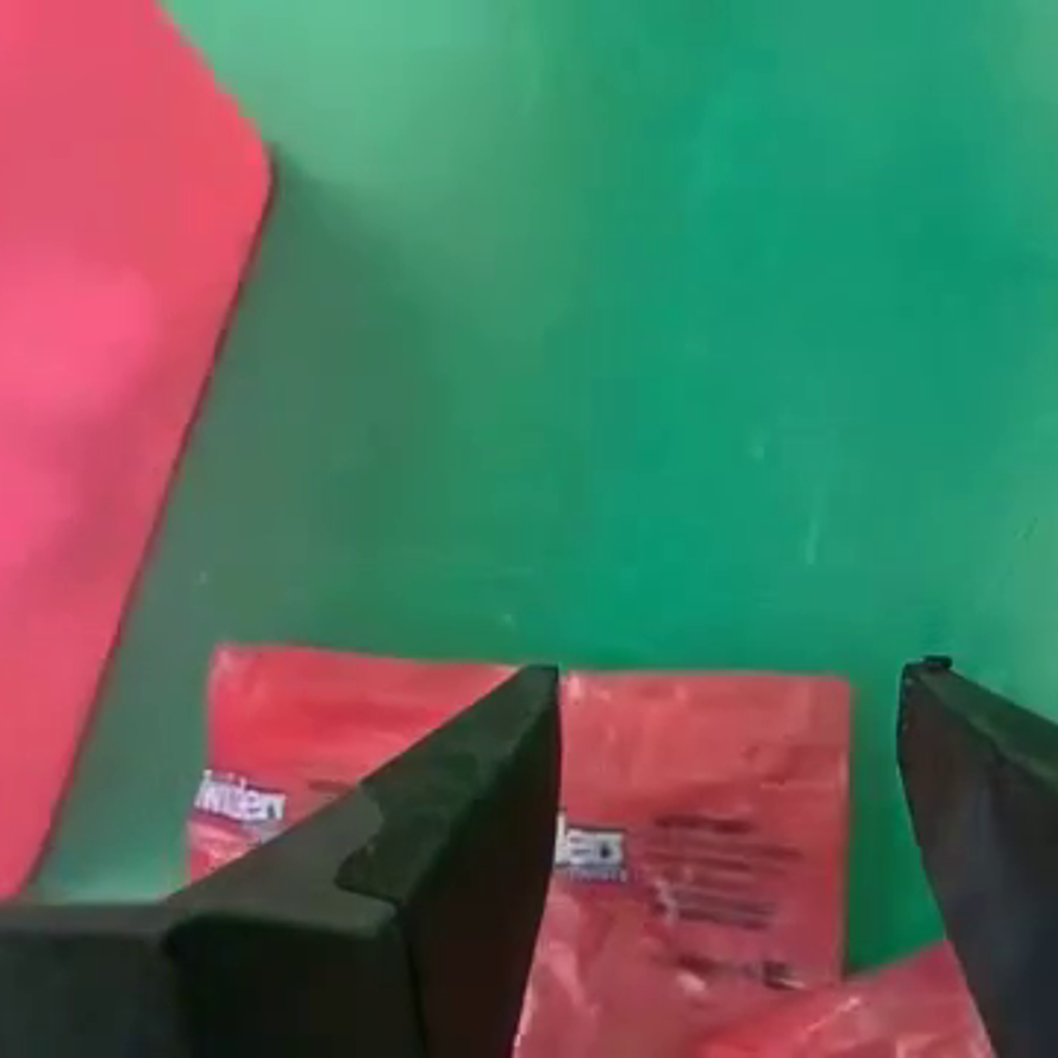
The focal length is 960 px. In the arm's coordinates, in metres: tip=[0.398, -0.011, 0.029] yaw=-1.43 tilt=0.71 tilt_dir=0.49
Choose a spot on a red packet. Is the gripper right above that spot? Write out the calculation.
Red packet: pixel (697, 839)
Where the gripper would land: (776, 730)
Error right in the picture ≈ -0.012 m
Error up in the picture ≈ -0.014 m
Picture right, in the arm's axes = (cos(yaw), sin(yaw)) = (cos(-1.43), sin(-1.43)) = (0.140, -0.990)
Picture up, in the arm's axes = (-sin(yaw), cos(yaw)) = (0.990, 0.140)
Move = error right * picture right + error up * picture up = -0.012 * (0.140, -0.990) + (-0.014) * (0.990, 0.140) = (-0.016, 0.010) m
Goal = tip + move = (0.398, -0.011) + (-0.016, 0.010) = (0.382, -0.001) m
Distance to move = sqrt((-0.016)^2 + 0.010^2) = 0.019 m
Lined up (within 0.02 m)? 0.019 < 0.02, so yes
